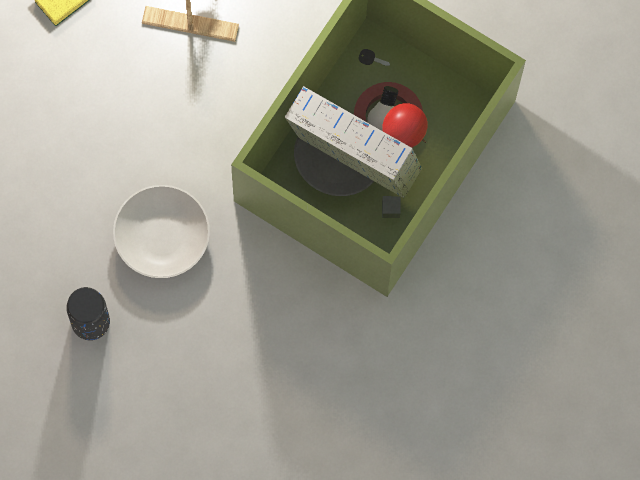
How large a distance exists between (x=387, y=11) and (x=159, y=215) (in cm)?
50.4

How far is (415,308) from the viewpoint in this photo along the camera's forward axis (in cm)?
468.6

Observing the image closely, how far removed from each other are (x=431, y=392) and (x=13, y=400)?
67.8 cm

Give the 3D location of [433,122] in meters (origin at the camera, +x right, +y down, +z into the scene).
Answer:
(0.189, -0.196, 4.763)

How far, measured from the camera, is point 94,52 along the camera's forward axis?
4790 mm

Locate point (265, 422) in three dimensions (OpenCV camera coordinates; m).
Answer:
(-0.088, 0.296, 4.636)

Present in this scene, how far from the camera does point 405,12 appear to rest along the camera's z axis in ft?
15.297

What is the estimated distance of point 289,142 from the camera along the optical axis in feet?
15.588

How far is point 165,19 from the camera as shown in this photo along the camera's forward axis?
4.793 meters

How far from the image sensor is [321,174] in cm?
470.4

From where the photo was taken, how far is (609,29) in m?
4.810

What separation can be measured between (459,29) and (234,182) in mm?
437

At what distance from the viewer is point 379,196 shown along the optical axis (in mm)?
4730

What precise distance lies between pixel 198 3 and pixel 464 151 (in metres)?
0.581
